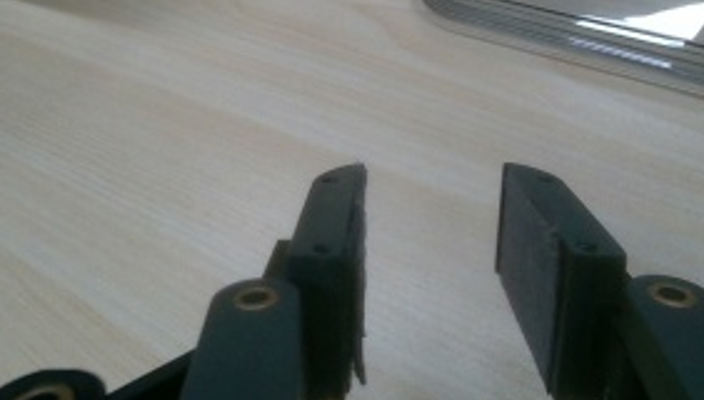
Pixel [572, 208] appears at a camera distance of 8.2 centimetres.
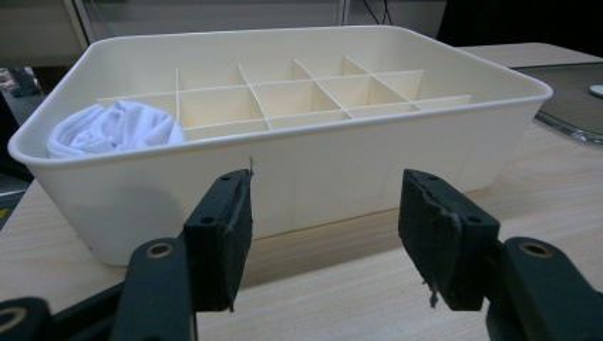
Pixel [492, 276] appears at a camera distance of 6.5 centimetres.
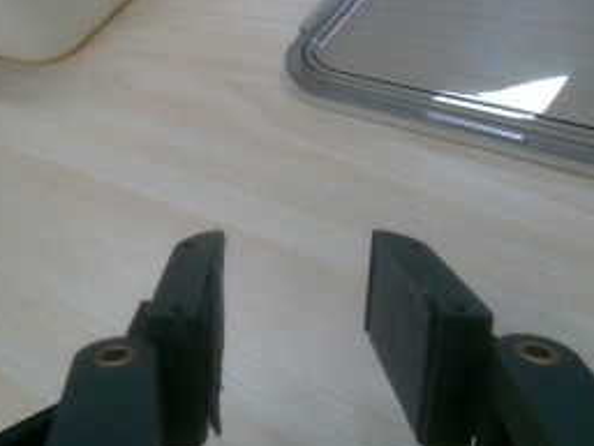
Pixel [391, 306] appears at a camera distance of 9.1 centimetres.
